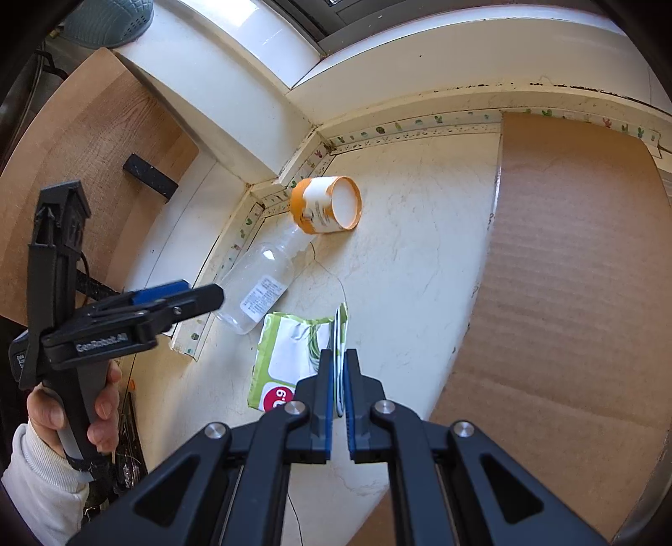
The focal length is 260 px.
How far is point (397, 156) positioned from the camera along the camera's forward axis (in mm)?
246

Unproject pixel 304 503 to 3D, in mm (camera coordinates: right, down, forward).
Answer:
(-25, 166, 145)

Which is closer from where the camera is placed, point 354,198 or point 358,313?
point 358,313

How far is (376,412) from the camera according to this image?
75 millimetres

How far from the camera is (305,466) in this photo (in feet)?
0.531

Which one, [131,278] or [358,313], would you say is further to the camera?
[131,278]

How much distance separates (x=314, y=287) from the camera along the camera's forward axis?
236mm

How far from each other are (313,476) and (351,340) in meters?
0.111

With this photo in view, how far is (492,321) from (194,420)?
1.163 ft

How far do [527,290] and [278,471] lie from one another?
0.146 metres

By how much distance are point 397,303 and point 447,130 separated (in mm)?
196

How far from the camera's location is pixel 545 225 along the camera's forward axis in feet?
0.396

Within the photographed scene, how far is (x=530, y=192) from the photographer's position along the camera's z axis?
0.436 ft

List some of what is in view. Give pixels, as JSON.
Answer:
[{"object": "crumpled green-white wrapper", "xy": [290, 357]}]

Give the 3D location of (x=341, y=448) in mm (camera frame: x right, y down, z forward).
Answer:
(3, 111, 153)

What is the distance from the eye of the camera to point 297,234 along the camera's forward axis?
278mm

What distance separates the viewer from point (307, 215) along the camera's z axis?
0.220 metres

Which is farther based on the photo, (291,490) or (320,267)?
(320,267)
